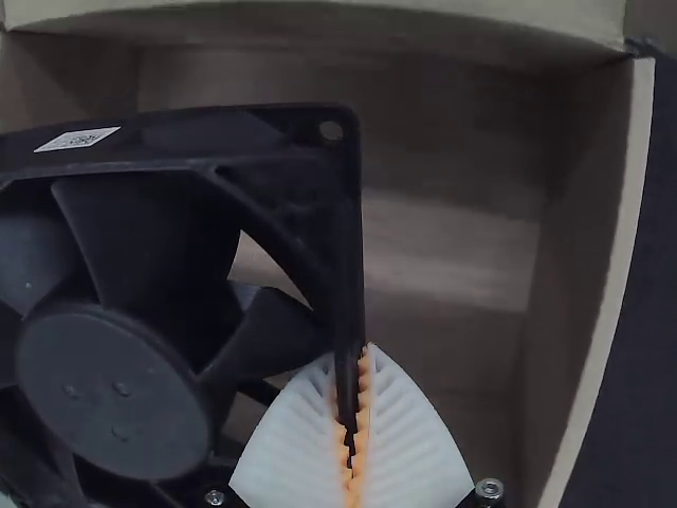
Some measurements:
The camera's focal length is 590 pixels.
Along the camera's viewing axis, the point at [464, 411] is 21.0 centimetres out.
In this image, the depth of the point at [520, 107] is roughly 19.4 centimetres.
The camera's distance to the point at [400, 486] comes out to 10.5 centimetres.
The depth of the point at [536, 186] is 20.0 centimetres.
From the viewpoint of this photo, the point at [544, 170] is 19.8 centimetres away.
